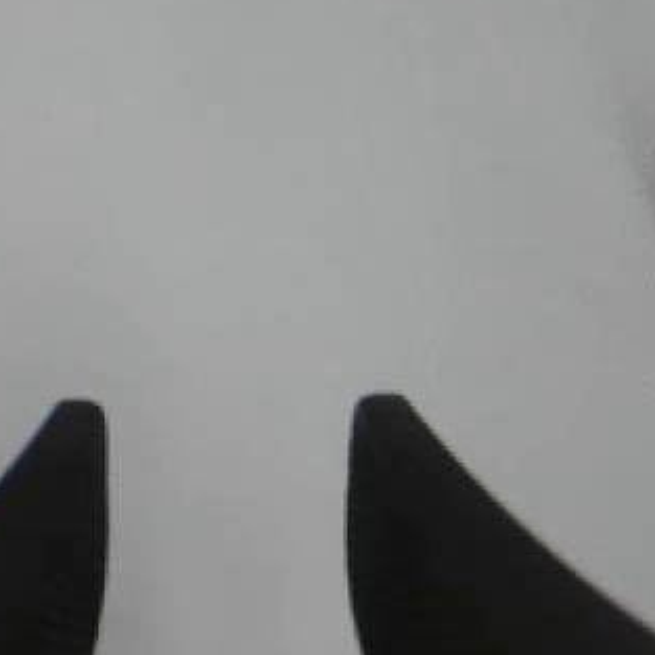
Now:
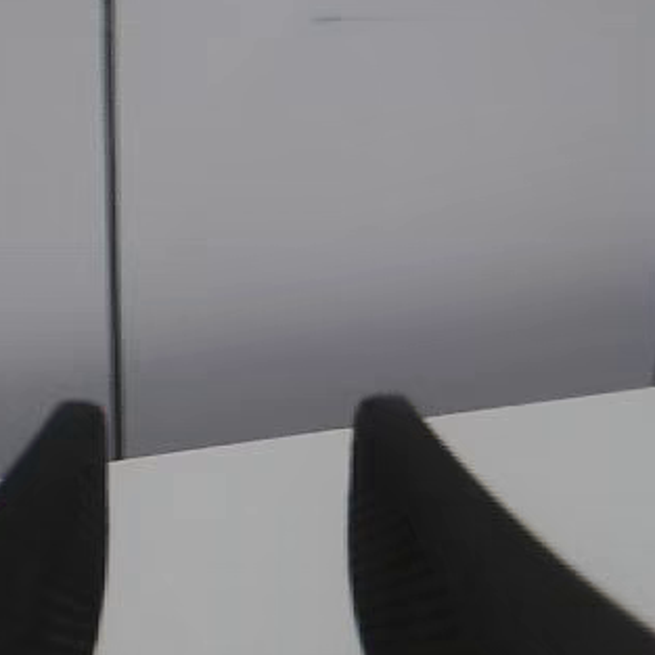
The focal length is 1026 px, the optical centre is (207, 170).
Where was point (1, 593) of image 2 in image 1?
on the gripper
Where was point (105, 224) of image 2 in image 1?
out of view
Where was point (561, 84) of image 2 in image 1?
out of view
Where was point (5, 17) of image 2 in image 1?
out of view
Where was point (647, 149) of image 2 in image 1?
out of view
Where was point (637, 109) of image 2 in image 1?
out of view
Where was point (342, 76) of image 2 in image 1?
out of view
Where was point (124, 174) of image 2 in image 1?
out of view
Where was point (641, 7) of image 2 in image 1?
out of view
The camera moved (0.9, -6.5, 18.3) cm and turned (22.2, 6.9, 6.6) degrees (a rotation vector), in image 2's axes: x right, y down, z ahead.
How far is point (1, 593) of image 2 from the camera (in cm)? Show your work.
Same point in image 1: it moves with the camera, so can't triangulate
Depth by eye ≈ 8.1 cm
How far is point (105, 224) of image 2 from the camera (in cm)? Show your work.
Same point in image 1: out of view, so can't triangulate
Depth by eye ≈ 56.6 cm
